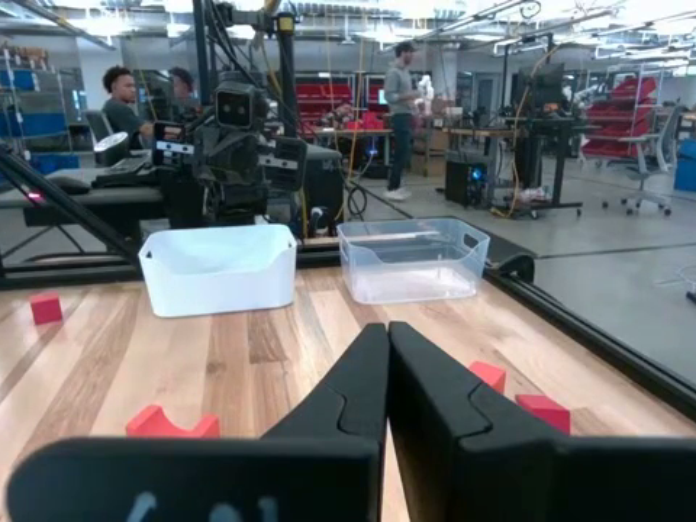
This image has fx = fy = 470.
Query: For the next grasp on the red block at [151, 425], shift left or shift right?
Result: Left, no doubt.
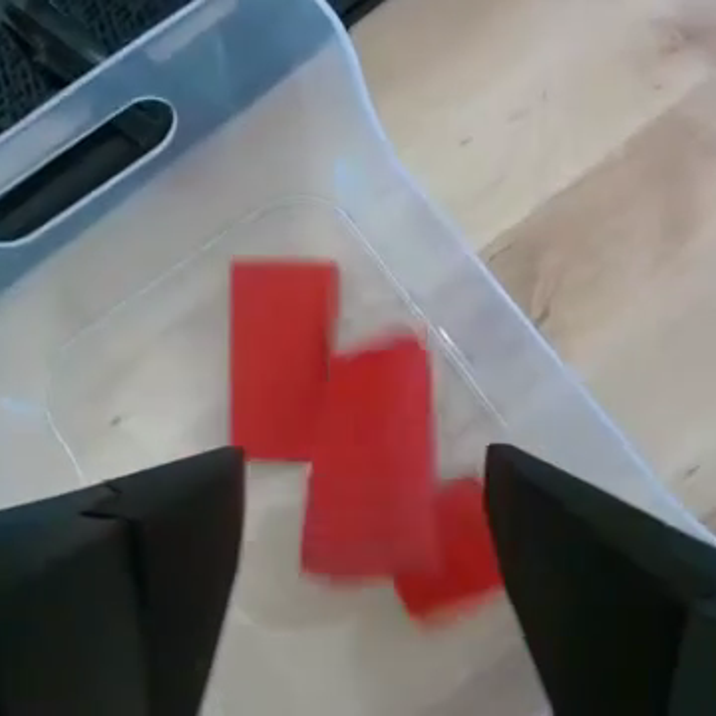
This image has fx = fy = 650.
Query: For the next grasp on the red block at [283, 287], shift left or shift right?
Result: Left, no doubt.
